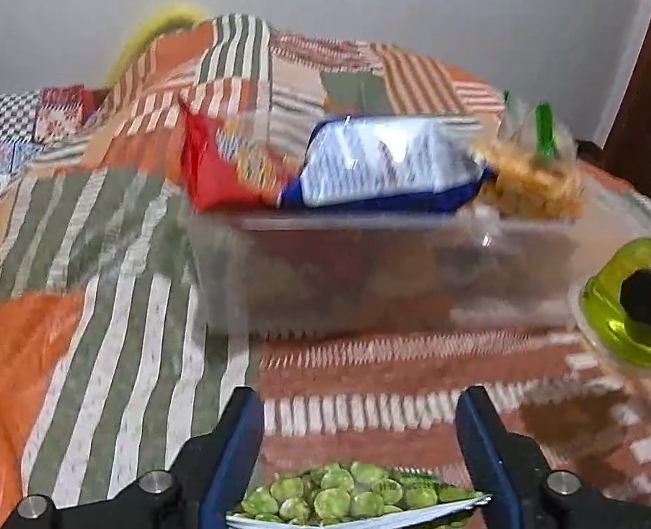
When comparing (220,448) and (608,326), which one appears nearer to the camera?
(220,448)

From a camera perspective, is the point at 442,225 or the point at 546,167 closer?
the point at 442,225

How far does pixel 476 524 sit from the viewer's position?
14.4 cm

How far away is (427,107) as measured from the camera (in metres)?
0.63

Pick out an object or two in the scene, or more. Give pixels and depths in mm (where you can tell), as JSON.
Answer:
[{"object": "pea packet", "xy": [354, 502], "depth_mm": 90}, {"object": "clear bin", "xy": [362, 280]}]

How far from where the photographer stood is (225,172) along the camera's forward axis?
0.19 meters

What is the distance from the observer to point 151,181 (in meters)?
0.32

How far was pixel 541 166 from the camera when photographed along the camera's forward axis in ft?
0.76

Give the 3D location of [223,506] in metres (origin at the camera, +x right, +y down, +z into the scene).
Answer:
(-0.021, 0.048, 0.078)

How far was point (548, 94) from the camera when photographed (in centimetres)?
182.9

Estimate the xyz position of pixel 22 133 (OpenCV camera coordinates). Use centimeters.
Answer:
(-63.2, -27.5, 73.3)

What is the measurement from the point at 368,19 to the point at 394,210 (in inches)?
59.94

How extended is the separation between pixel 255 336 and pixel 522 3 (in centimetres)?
188.4

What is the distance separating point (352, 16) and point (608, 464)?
5.244 ft

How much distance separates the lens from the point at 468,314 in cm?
23.5

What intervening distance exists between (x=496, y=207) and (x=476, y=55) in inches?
67.16

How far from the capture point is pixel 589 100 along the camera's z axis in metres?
1.89

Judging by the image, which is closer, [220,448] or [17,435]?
[220,448]
